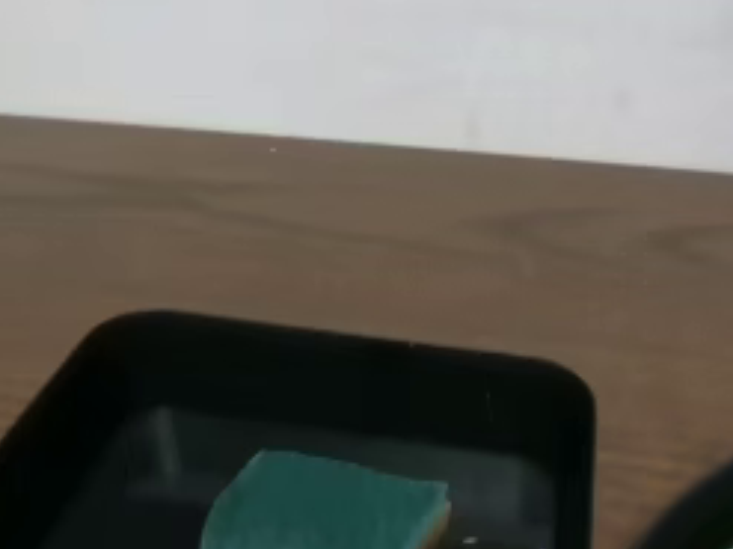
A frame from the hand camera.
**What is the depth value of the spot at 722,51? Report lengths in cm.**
Maybe 56.3 cm.

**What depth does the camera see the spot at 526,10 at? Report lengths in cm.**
Roughly 57.3 cm from the viewpoint.

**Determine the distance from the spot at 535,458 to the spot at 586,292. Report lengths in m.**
Close to 0.136 m.

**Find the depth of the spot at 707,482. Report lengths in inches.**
Maybe 12.9 in.

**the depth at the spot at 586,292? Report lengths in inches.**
Around 18.6 in.

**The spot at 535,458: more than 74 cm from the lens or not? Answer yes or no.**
no

